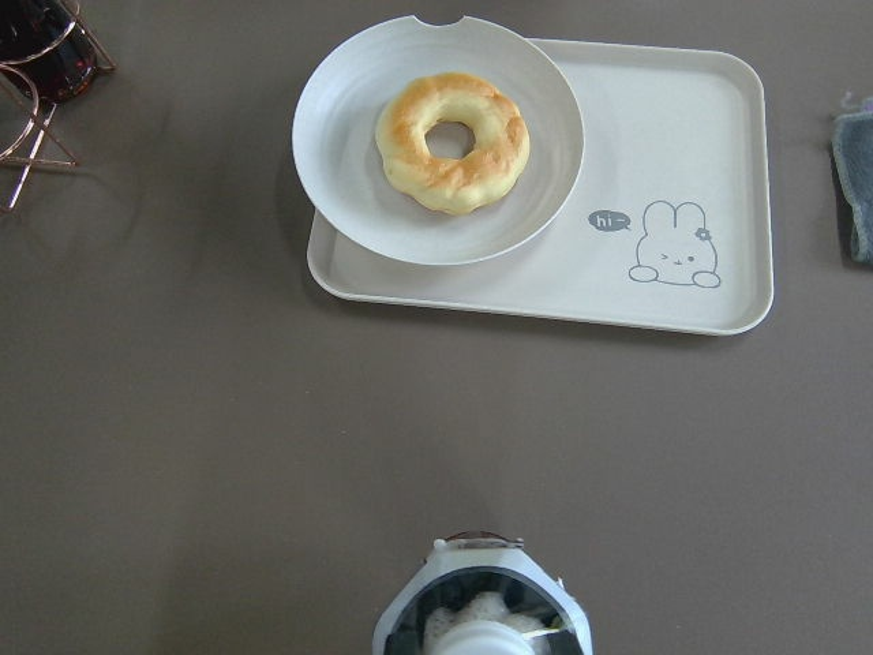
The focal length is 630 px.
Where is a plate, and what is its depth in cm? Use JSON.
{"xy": [349, 88], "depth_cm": 46.4}
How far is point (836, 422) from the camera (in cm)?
39.1
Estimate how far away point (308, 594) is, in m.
0.374
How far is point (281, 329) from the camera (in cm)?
42.9
